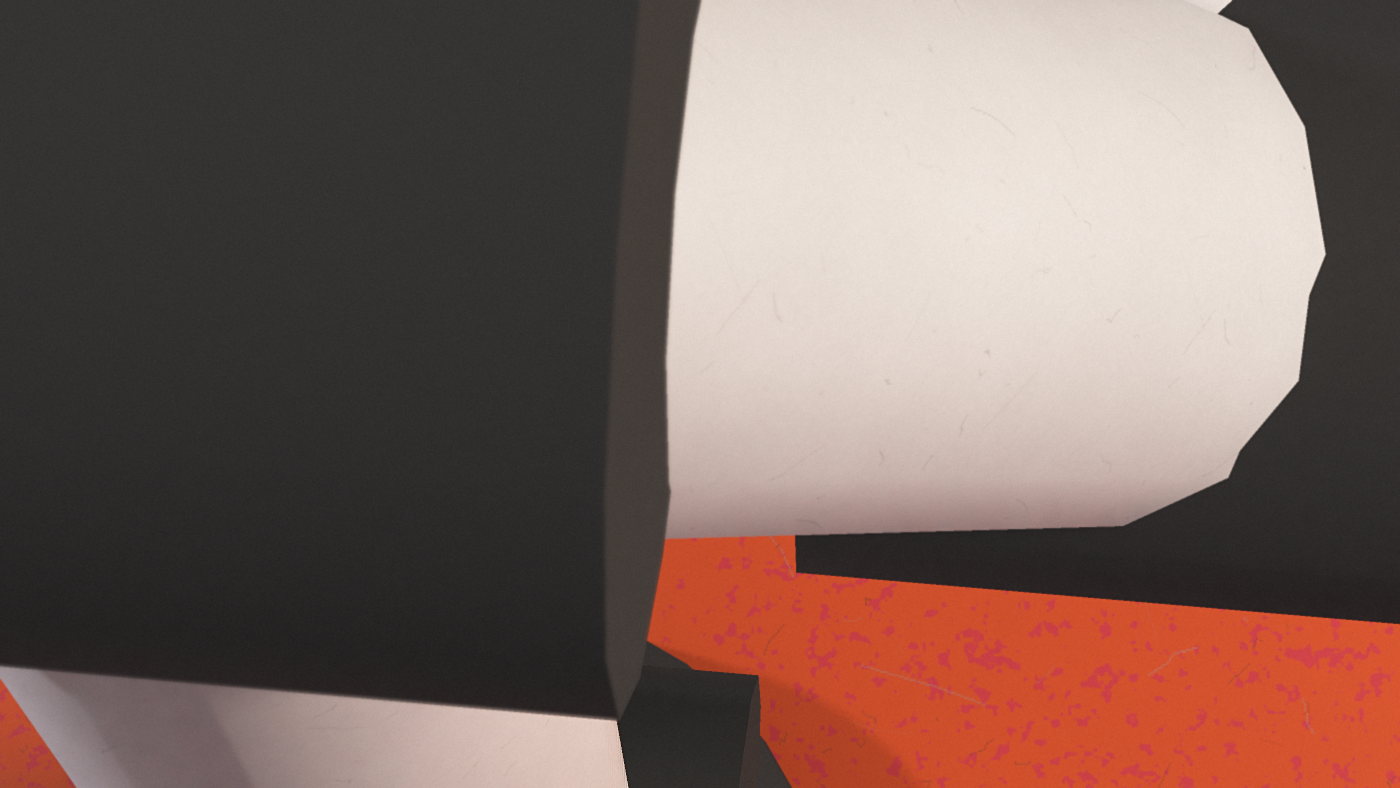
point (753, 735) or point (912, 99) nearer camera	Point (912, 99).
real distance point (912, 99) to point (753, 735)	24.2 centimeters.
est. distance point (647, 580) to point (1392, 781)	42.2 centimeters.
